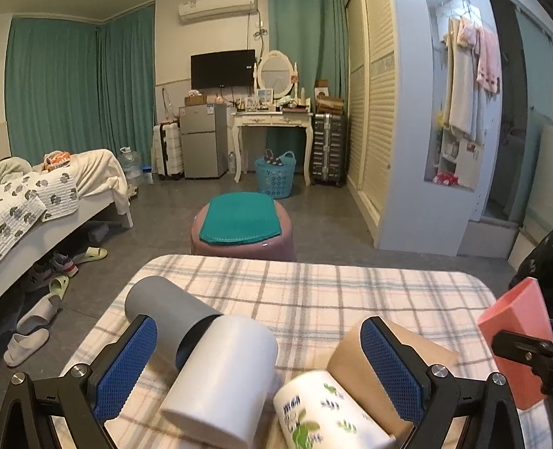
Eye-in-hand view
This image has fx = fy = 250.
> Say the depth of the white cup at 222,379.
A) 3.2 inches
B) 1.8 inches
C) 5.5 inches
C
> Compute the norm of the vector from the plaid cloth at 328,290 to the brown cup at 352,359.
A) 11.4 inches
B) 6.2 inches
B
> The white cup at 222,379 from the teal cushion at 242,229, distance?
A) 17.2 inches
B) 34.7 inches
A
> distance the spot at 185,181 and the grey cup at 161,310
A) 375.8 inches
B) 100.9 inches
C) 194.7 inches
B
